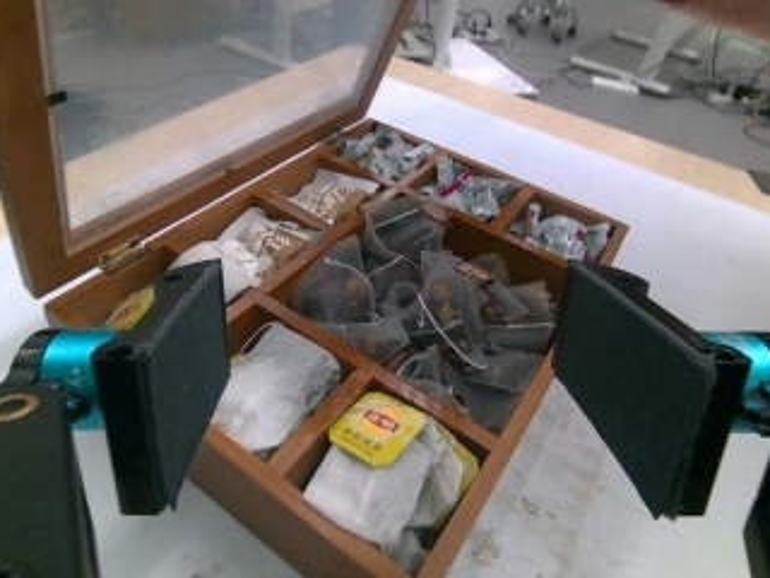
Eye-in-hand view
Does the yellow-labelled packet seen at (x=376, y=427) stretch wider than 4.8cm?
=> No.
Distance from the lid seen at (x=152, y=97) to the yellow-labelled packet seen at (x=376, y=427)?
=> 15.4cm.
